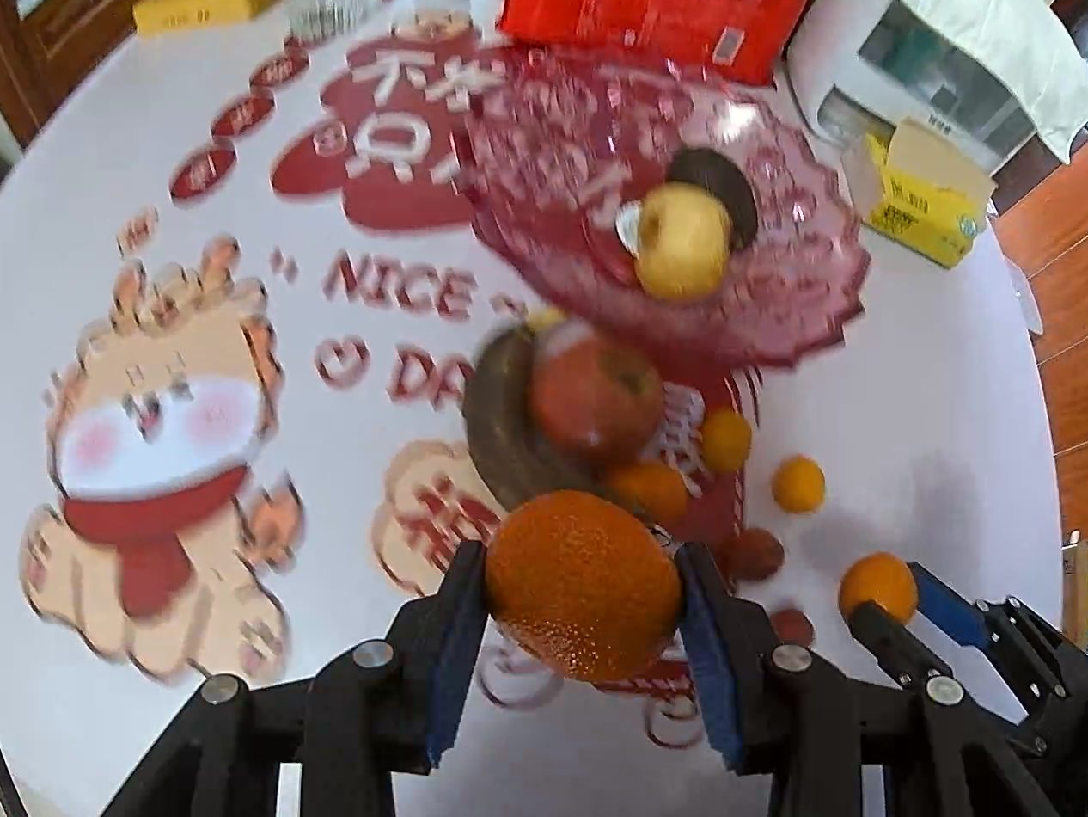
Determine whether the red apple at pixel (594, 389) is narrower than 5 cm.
no
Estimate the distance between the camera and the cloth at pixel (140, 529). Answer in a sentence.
Relative to the camera, the cloth at pixel (140, 529) sits at a depth of 22.0 cm.
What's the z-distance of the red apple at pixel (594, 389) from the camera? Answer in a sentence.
In this image, the depth of the red apple at pixel (594, 389) is roughly 24.8 cm.
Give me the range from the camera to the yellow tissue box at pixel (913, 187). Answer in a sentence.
Along the camera's viewing axis, the yellow tissue box at pixel (913, 187) is 38.8 cm out.
